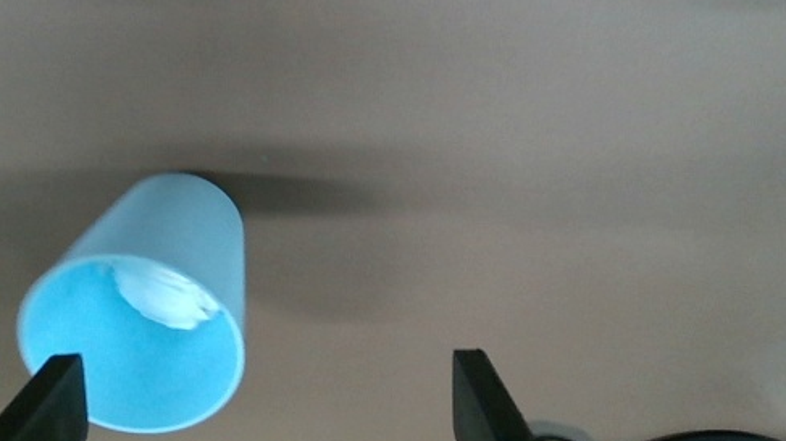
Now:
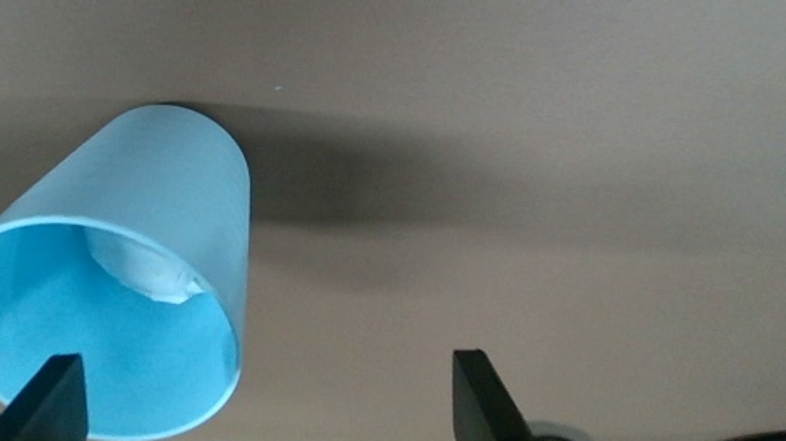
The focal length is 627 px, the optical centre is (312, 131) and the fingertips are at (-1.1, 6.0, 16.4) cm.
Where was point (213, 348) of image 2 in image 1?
[222, 358]
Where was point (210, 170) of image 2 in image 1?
[213, 221]
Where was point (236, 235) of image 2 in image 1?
[236, 271]
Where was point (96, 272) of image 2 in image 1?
[124, 307]
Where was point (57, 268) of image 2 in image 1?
[93, 306]
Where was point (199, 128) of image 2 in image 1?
[204, 189]
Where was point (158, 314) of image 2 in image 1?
[175, 337]
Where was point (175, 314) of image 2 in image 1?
[188, 336]
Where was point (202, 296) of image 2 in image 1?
[210, 321]
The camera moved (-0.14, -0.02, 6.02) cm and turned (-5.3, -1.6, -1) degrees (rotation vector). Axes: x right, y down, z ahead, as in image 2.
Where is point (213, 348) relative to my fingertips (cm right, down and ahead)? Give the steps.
In image 1: (222, 358)
Lens distortion: small
Corrected for the turn = (222, 358) rotated by (5.3, 1.6, 1) degrees = (239, 292)
Disparity in y = 292 - 348 = -56 px
Pixels from centre = 292 - 131 = 161 px
Depth = (focal length * move down - pixels from centre * move ahead) / disparity = (627 * (-0.02) - 161 * 6.02) / (-56) = (-12.54 - 969.22) / (-56) = -981.76 / (-56) = 17.5 cm
Right of the camera = (x - centre x) * depth / focal length = (213 - 312) * 17.5 / 627 = -2.8 cm
Down from the camera = (y - centre y) * depth / focal length = (348 - 131) * 17.5 / 627 = 6.1 cm
From the fingertips = (right, down, depth) - fingertips = (-2.8, 6.1, 17.5) - (-1.1, 6.0, 16.4) = (-1.7, 0.1, 1.1) cm
Between the fingers? maybe
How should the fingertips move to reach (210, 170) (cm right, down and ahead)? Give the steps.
In image 1: (213, 221)
Lens distortion: small
Corrected for the turn = (213, 221) rotated by (5.3, 1.6, 1) degrees = (231, 161)
Disparity in x = 231 - 210 = 21 px
Pixels from centre = 231 - 312 = -81 px
Depth = (focal length * move right - pixels from centre * move ahead) / disparity = (627 * (-0.14) - (-81) * 6.02) / 21 = (-87.78 - (-487.62)) / 21 = 399.84 / 21 = 19.0 cm
Right of the camera = (x - centre x) * depth / focal length = (210 - 312) * 19.0 / 627 = -3.1 cm
Down from the camera = (y - centre y) * depth / focal length = (170 - 131) * 19.0 / 627 = 1.2 cm
From the fingertips = (right, down, depth) - fingertips = (-3.1, 1.2, 19.0) - (-1.1, 6.0, 16.4) = (-2.0, -4.8, 2.6) cm
Between the fingers? no
